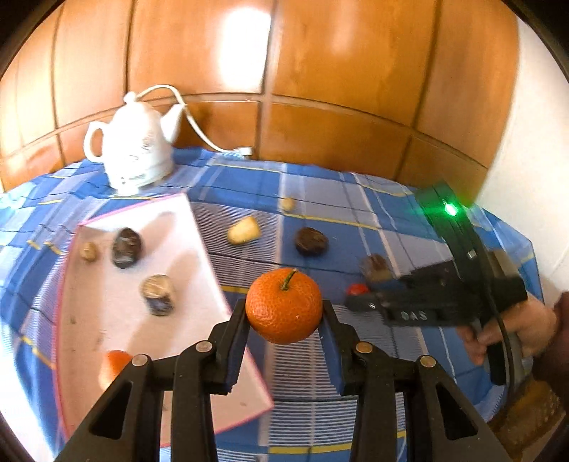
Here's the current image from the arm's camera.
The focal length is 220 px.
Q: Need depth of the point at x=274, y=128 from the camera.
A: Approximately 46.7 cm
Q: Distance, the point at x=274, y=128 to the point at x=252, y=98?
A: Approximately 9.2 cm
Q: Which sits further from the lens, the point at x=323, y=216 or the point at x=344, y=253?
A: The point at x=323, y=216
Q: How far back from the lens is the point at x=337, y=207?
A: Approximately 38.2 cm
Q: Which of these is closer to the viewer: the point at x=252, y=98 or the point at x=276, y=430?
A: The point at x=276, y=430
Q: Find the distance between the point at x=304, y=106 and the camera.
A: Approximately 42.8 cm
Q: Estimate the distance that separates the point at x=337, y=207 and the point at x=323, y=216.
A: Approximately 4.7 cm
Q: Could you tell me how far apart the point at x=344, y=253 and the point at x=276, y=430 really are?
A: Approximately 23.4 cm
